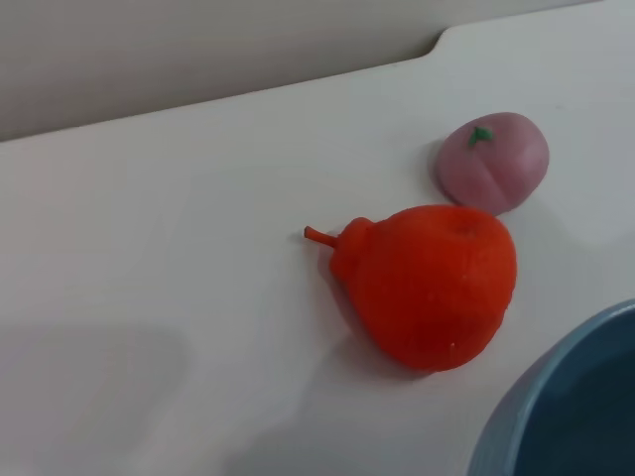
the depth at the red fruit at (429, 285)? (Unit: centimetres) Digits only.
26.3

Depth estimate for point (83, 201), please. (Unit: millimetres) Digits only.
297

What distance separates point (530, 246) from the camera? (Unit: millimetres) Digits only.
380

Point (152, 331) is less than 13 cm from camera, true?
No

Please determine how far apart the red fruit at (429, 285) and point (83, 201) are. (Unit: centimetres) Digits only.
17.0

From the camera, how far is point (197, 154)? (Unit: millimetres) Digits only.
336

